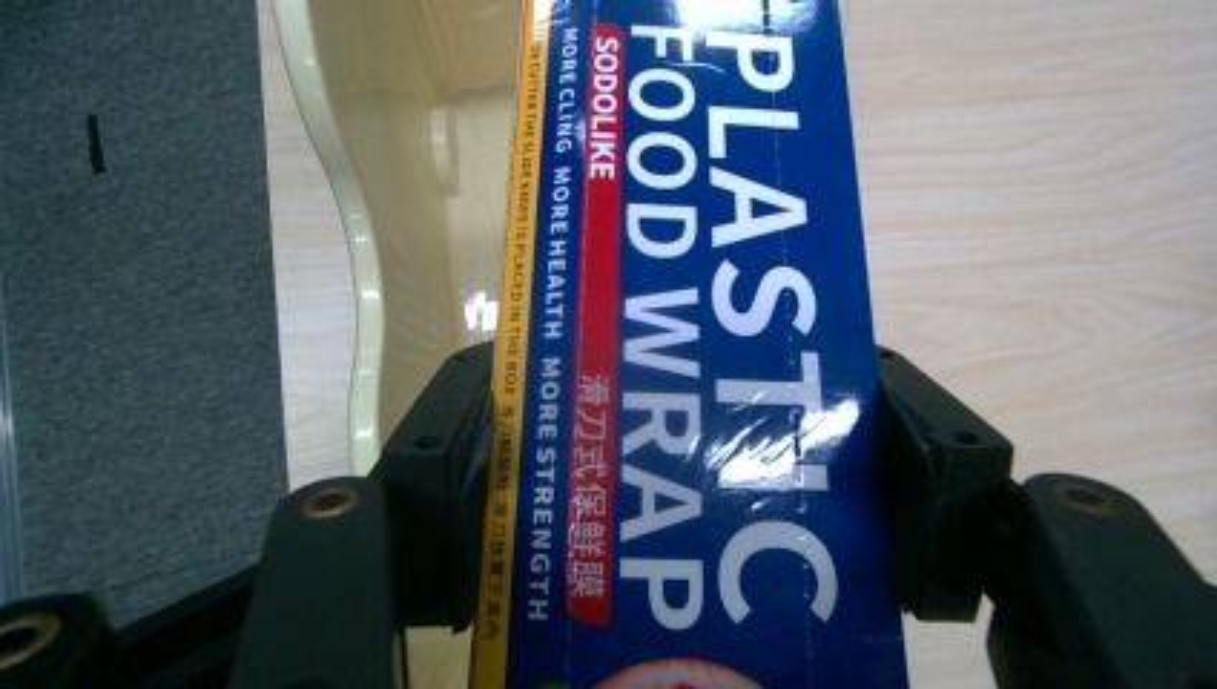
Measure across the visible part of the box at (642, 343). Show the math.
Real span ≈ 5.4 cm
Opposite edges: (497, 343), (871, 343)
Span in the image = 871 − 497 = 374 px
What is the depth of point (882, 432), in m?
0.087
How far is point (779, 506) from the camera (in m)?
0.082
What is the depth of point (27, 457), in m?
0.927
